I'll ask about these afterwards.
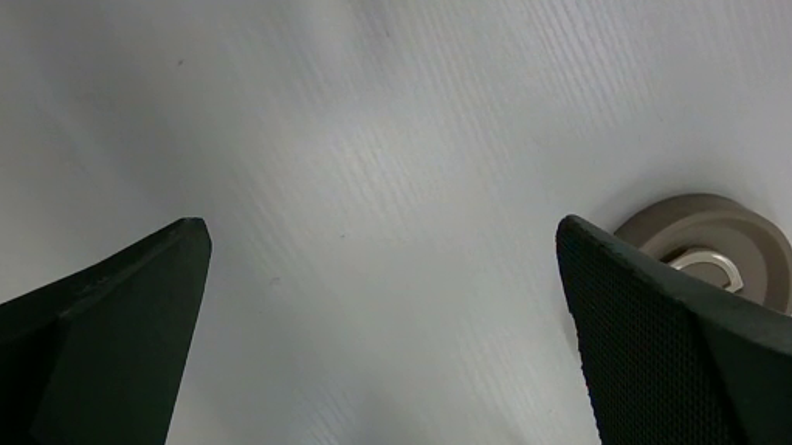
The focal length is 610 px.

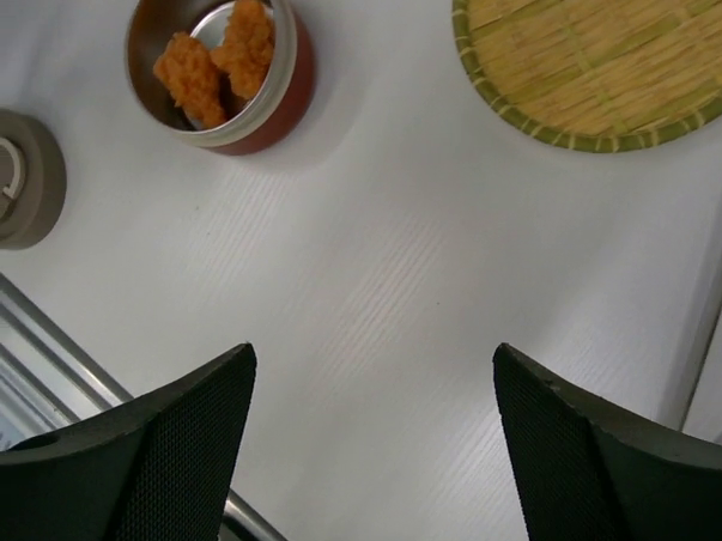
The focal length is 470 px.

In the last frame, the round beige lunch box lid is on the left.
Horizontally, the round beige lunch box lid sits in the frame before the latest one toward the right.
